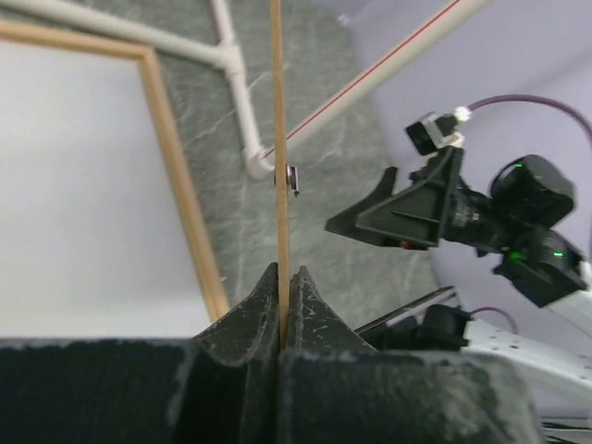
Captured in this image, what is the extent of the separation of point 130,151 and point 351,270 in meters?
0.399

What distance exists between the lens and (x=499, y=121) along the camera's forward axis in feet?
2.571

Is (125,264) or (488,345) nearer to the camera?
(125,264)

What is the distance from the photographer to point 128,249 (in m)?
0.466

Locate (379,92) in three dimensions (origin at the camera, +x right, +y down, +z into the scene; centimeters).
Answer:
(20.6, -31.6, 97.2)

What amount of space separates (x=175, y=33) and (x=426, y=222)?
19.21 inches

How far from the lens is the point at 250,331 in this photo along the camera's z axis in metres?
0.084

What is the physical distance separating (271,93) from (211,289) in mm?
384

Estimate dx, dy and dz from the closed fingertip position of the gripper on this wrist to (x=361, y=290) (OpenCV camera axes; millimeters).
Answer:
(116, 103, 549)

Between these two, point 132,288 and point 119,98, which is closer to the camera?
point 132,288

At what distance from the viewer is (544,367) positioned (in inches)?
20.43

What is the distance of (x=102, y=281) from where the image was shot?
0.436 meters

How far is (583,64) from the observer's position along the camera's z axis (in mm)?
675

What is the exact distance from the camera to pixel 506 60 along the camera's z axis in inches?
30.03

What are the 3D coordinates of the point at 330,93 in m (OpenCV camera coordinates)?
(0.074, -0.270, 0.842)

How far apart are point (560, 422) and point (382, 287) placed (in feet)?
1.160

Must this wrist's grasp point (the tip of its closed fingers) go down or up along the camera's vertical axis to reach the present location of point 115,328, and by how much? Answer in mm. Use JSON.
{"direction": "down", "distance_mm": 95}

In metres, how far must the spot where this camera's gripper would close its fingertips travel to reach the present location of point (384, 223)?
0.243

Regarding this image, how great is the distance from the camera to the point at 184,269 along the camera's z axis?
0.502 metres

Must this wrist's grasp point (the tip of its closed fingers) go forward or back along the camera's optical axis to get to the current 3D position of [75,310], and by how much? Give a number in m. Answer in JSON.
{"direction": "forward", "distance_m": 0.262}

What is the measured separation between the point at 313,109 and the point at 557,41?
458mm

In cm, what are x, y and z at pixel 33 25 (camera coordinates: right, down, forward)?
(-31.0, -23.3, 47.9)

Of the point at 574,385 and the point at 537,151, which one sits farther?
the point at 537,151

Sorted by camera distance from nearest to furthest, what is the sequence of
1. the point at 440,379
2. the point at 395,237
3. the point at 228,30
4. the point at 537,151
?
the point at 440,379, the point at 395,237, the point at 228,30, the point at 537,151

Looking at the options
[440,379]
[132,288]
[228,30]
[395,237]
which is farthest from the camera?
[228,30]

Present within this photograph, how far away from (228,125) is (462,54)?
534 millimetres

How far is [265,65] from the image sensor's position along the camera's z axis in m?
0.734
